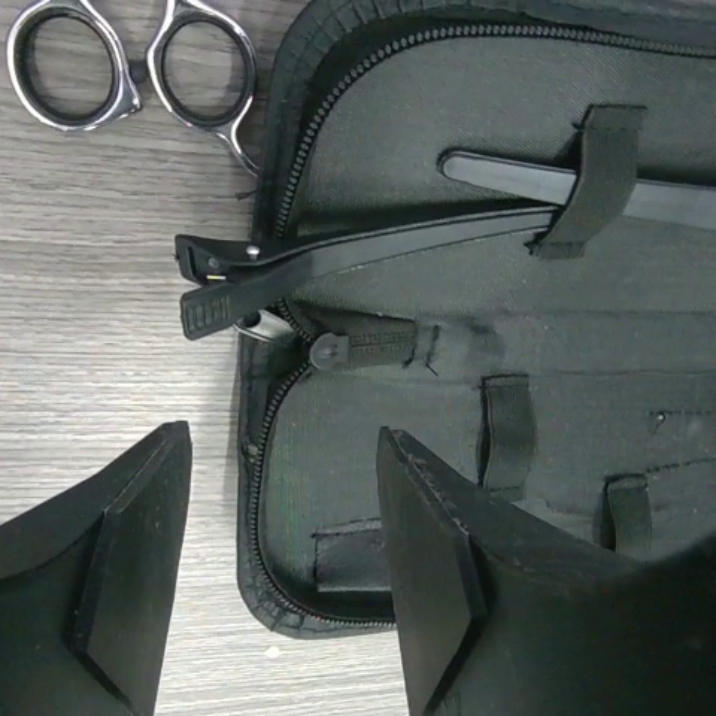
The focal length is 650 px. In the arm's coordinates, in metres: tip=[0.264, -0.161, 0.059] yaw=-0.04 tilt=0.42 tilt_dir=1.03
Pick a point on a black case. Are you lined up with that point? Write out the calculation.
Black case: pixel (615, 373)
Going straight down, the gripper lands at: (250, 357)
Gap right in the picture: about 0.121 m
Gap up in the picture: about -0.018 m
Picture right, in the arm's axes = (cos(yaw), sin(yaw)) = (cos(-0.04), sin(-0.04)) = (0.999, -0.040)
Picture up, in the arm's axes = (-sin(yaw), cos(yaw)) = (0.040, 0.999)
Move = gap right * picture right + gap up * picture up = 0.121 * (0.999, -0.040) + (-0.018) * (0.040, 0.999) = (0.120, -0.023) m
New position = tip + move = (0.264, -0.161) + (0.120, -0.023) = (0.384, -0.184) m
Distance to move = sqrt(0.120^2 + (-0.023)^2) = 0.122 m
Lined up (within 0.02 m)? 0.122 >= 0.02, so no
